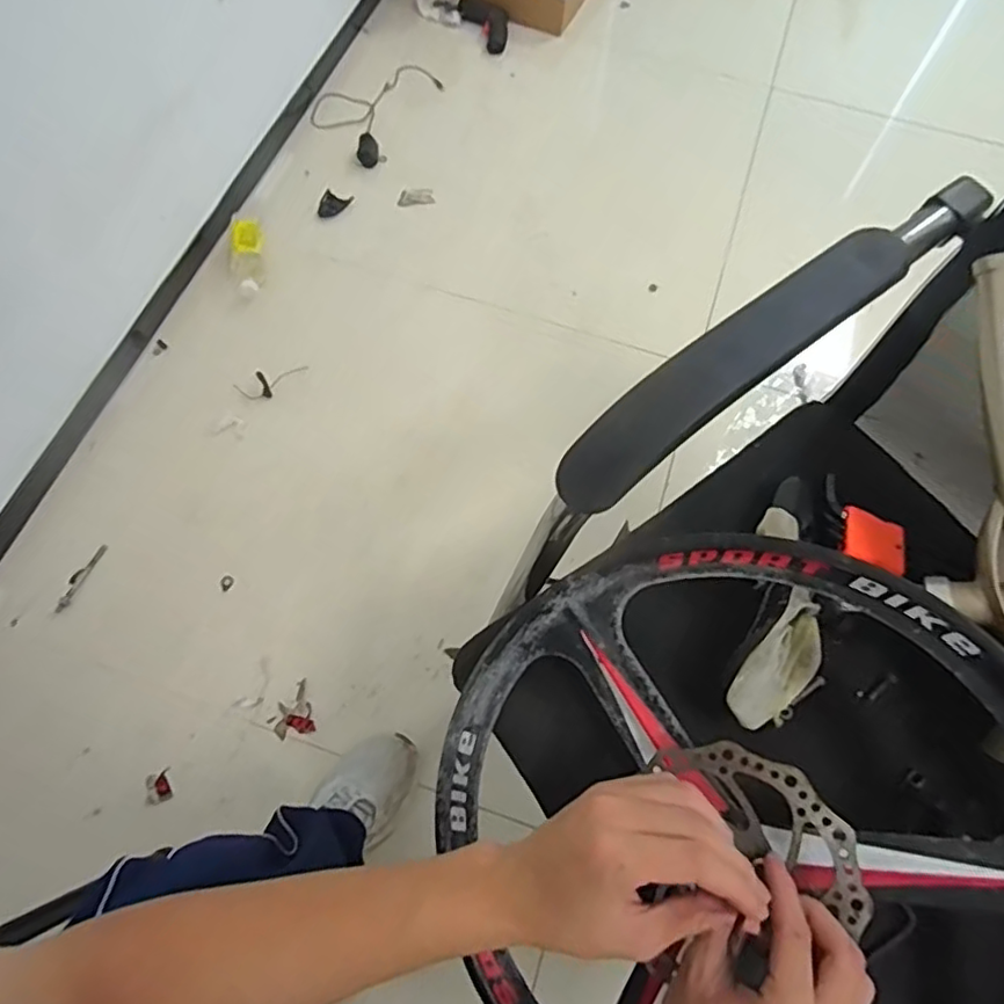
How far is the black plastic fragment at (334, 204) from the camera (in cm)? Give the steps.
Edge pixels: (320, 198), (348, 207)
Physical size ~ 5.8 cm
Apparent size = sqrt((348 - 320)**2 + (207 - 198)**2) = 29 px
Focal length ~ 680 px
Distance from the camera = focal length * physical size / apparent size = 680 * 5.8 / 29 = 136.0 cm
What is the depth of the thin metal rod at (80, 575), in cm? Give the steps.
Edge pixels: (103, 544), (56, 614)
Physical size ~ 12.7 cm
Apparent size = sqrt((103 - 56)**2 + (614 - 544)**2) = 84 px
Distance from the camera = focal length * physical size / apparent size = 680 * 12.7 / 84 = 102.8 cm
